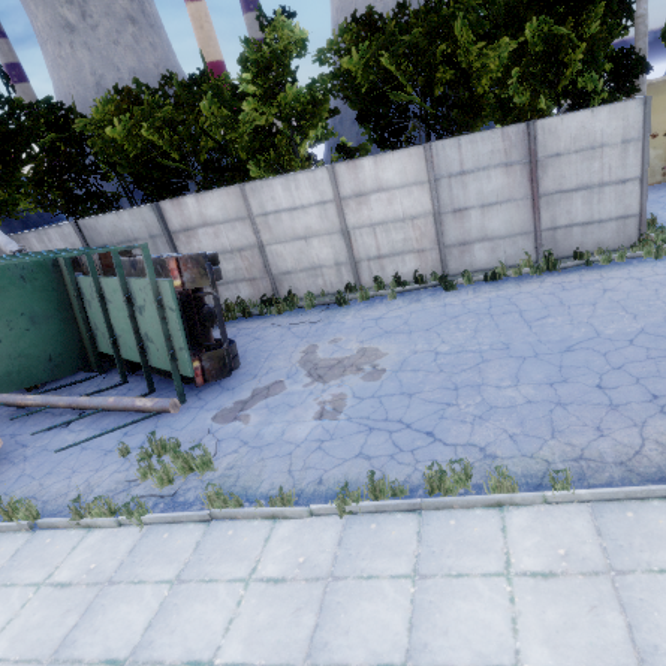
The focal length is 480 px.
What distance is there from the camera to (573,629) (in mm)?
3935

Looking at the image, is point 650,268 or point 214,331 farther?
point 214,331

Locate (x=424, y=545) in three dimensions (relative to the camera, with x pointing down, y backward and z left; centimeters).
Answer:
(249, -531, -108)

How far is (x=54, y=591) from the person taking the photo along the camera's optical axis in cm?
632

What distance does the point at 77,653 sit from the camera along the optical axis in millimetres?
5307

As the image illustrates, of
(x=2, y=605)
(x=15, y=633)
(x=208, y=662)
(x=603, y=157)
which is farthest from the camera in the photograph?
(x=603, y=157)

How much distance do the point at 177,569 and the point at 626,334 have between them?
27.9 feet

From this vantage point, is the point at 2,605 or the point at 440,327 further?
the point at 440,327

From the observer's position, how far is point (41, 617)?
5966 millimetres

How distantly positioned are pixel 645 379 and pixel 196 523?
23.6ft

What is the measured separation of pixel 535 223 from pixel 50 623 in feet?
44.5

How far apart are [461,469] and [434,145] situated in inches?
405

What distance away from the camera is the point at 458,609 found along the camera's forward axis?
14.6 ft

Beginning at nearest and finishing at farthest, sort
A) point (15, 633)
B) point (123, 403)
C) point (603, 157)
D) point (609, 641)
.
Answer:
point (609, 641) < point (15, 633) < point (123, 403) < point (603, 157)

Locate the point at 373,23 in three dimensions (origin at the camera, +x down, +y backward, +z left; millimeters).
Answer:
(-9798, -16202, -1416)

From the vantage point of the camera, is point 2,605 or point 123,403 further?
point 123,403

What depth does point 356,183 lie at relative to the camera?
46.4 feet

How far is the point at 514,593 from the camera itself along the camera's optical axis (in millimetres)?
4429

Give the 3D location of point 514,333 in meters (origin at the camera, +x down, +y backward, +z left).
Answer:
(0.02, -9.86, -3.89)

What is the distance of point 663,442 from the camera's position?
5.76 meters

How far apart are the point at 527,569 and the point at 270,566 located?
3004 millimetres

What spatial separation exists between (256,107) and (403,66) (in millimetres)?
4773

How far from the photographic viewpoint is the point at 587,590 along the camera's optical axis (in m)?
4.23
